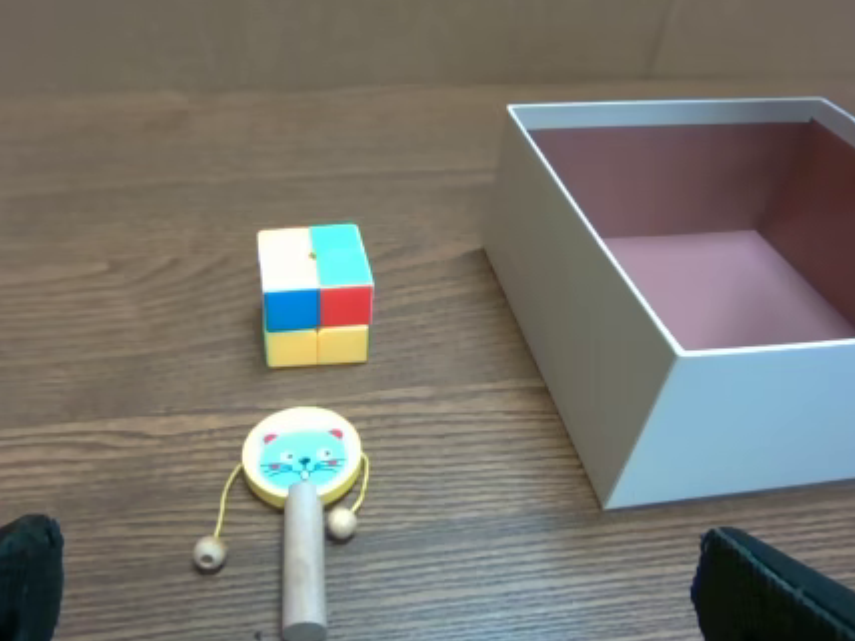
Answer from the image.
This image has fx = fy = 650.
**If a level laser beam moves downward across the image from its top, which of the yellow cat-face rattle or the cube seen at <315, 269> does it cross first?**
the cube

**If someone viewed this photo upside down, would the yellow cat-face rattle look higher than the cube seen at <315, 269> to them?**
yes

